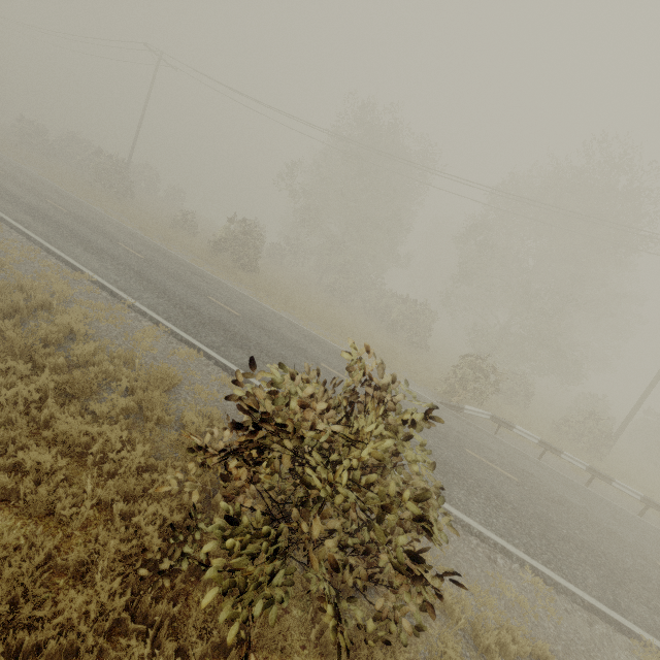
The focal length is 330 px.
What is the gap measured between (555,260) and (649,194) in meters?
6.13

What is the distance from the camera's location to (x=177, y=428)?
6691mm

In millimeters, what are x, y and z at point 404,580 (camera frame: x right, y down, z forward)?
(762, 2550, 3365)

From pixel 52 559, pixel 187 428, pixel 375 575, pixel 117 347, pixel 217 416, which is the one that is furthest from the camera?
pixel 117 347

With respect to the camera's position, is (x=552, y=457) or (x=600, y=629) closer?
(x=600, y=629)

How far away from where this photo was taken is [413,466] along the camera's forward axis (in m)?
3.98

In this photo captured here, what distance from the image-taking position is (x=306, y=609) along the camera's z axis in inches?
185

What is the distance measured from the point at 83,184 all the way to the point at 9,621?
33471 mm

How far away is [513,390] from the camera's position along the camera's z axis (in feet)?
66.4

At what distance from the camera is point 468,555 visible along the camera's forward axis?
273 inches

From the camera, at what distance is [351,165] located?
965 inches

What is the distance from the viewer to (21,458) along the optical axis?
445 centimetres

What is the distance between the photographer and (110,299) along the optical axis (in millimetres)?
10625

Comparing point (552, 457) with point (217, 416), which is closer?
point (217, 416)

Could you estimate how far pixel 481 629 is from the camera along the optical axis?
17.9 feet

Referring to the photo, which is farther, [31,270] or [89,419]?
[31,270]

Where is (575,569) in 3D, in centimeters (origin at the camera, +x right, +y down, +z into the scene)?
(576, 562, 773)

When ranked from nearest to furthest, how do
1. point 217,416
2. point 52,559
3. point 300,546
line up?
point 52,559 < point 300,546 < point 217,416

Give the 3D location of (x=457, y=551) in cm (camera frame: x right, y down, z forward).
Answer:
(266, 463, 690)

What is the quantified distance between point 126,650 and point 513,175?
1275 inches

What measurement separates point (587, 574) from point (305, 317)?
15.1 m
